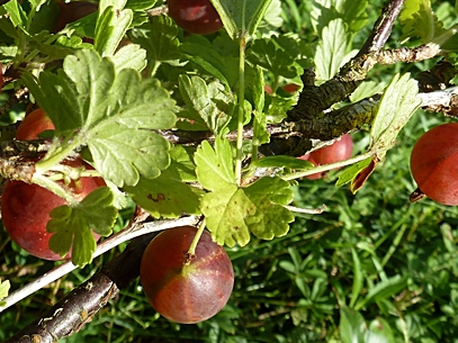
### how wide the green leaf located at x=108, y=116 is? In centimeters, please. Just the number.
3

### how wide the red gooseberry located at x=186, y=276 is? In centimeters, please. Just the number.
2

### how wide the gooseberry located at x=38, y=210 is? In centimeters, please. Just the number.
2

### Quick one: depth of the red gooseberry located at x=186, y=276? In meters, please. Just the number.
0.22

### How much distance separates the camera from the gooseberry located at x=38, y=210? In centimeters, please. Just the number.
22

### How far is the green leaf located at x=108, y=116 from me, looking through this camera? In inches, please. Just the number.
7

